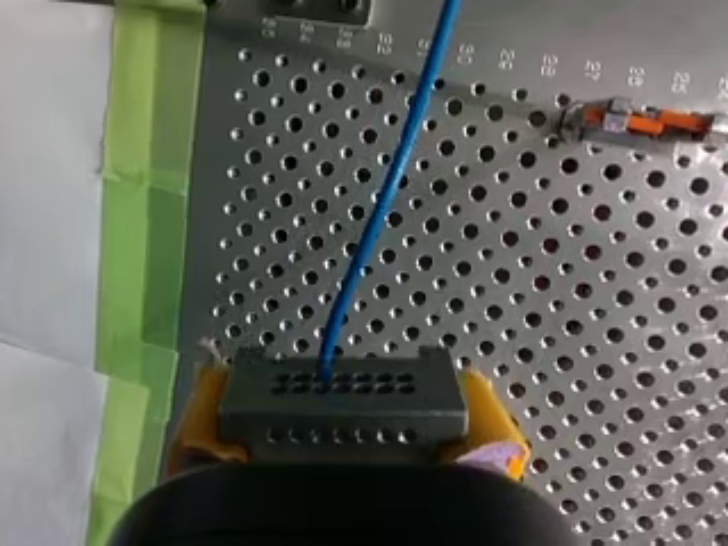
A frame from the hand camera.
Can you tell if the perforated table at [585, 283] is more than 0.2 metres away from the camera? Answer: Yes
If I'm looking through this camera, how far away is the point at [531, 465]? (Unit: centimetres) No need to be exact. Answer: About 38 centimetres from the camera.
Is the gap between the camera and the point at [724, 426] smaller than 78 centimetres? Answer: Yes
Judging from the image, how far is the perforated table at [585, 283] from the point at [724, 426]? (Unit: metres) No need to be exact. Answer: They're about 0.10 metres apart.
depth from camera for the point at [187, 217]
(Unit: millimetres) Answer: 378 millimetres, roughly.
